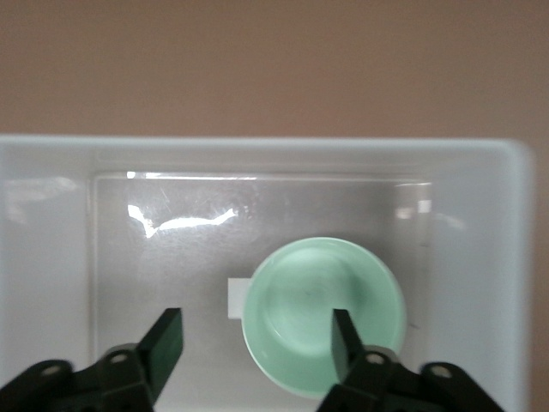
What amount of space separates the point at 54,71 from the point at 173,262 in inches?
7.80

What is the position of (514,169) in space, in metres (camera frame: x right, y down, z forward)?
(0.142, -0.024, 0.197)

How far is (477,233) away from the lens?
0.761ft

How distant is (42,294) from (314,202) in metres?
0.219

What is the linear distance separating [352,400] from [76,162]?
0.797ft

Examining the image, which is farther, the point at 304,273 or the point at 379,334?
the point at 304,273

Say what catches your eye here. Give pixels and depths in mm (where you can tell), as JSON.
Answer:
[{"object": "clear box", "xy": [257, 150]}, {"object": "mint-green bowl", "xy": [324, 313], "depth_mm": 295}]

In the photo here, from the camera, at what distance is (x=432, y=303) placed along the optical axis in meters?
0.290

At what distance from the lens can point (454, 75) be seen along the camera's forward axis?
0.294 metres

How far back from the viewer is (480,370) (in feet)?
0.747

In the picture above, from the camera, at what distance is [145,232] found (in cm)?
29.2

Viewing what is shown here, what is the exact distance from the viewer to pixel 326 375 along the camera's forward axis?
26.4 centimetres

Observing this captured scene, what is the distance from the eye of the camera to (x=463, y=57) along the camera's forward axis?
294 mm

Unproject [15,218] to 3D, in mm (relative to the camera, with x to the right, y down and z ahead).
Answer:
(-165, 5, 207)

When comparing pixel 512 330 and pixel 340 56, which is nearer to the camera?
pixel 512 330

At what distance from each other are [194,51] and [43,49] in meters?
0.133

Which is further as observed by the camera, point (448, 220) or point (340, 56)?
point (340, 56)

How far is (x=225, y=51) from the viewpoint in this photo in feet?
0.957
